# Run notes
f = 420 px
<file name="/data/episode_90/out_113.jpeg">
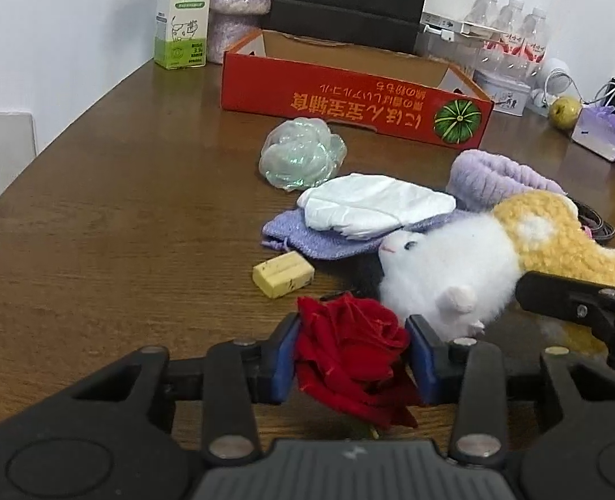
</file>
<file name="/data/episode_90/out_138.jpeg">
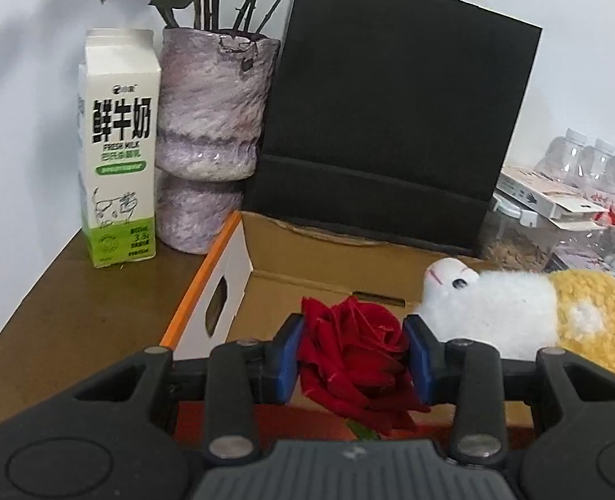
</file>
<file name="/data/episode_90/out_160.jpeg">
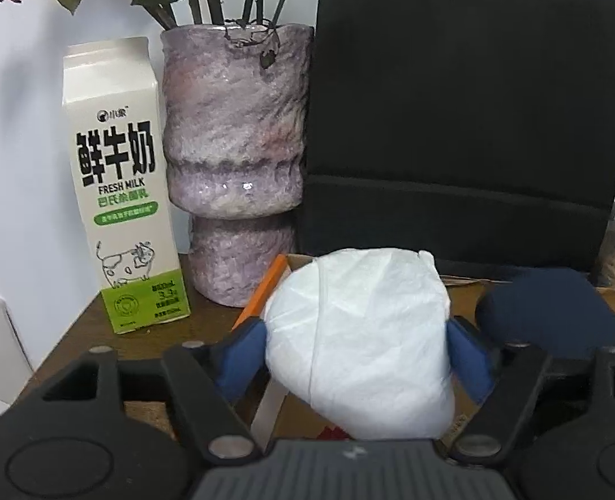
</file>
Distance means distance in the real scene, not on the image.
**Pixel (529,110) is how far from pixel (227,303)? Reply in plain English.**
Taking depth into account, pixel (227,303) and pixel (529,110) are 29.8 cm apart.

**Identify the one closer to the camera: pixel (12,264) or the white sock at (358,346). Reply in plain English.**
Between pixel (12,264) and the white sock at (358,346), the one more in the foreground is the white sock at (358,346).

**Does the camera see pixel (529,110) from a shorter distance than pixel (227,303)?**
Yes.

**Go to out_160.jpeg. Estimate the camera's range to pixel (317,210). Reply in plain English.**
The range from the camera to pixel (317,210) is 32.8 cm.

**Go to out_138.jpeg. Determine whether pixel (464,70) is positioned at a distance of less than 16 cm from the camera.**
No.

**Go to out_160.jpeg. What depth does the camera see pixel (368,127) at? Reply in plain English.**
Pixel (368,127) is at a depth of 29.6 cm.

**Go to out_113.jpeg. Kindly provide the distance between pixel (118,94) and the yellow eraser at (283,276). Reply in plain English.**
As the crow flies, pixel (118,94) to the yellow eraser at (283,276) is 41.4 cm.

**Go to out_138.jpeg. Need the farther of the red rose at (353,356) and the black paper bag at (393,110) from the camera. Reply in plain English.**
Of the red rose at (353,356) and the black paper bag at (393,110), the more distant from the viewpoint is the black paper bag.

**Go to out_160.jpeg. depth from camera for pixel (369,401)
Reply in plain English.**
Pixel (369,401) is at a depth of 12.9 cm.

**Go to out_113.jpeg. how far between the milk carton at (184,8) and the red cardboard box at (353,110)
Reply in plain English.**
The estimated distance from the red cardboard box at (353,110) to the milk carton at (184,8) is 34.3 cm.

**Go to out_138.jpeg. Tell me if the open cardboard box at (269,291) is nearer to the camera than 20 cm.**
No.

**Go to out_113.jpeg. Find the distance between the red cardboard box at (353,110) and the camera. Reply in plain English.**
The picture puts the red cardboard box at (353,110) at a depth of 47.1 cm.

